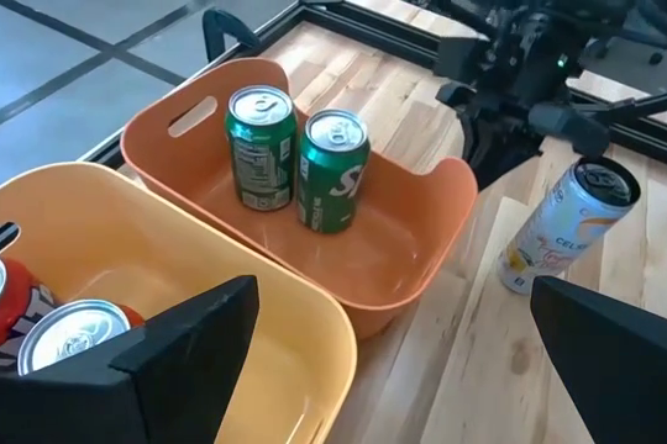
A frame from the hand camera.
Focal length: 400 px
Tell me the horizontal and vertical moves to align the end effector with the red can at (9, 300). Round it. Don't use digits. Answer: Twenty-two centimetres left, seven centimetres down
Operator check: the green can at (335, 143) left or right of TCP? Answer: Left
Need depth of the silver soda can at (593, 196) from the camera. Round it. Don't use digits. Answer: Thirty-one centimetres
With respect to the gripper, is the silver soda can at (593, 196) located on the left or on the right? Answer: Right
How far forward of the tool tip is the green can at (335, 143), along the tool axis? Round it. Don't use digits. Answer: Twenty-five centimetres
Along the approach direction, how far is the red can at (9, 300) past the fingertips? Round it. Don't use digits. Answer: Eleven centimetres
